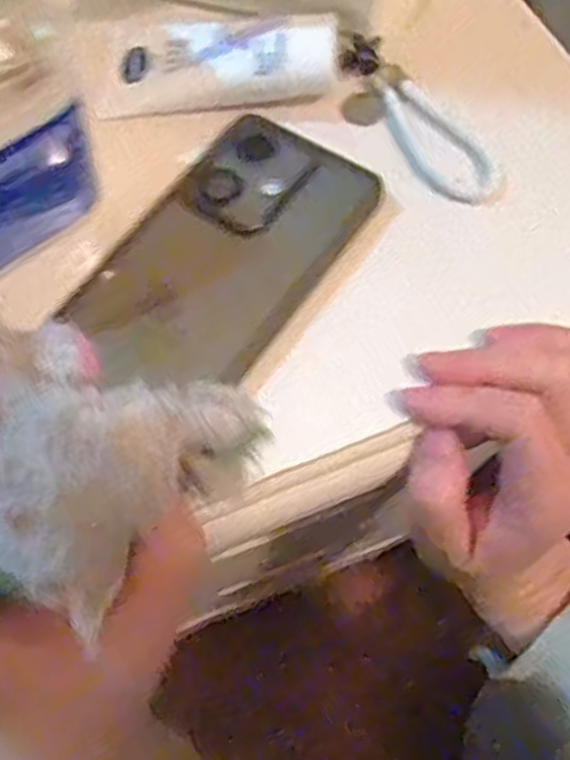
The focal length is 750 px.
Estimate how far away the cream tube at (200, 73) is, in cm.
35.4
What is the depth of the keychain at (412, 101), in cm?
34.1
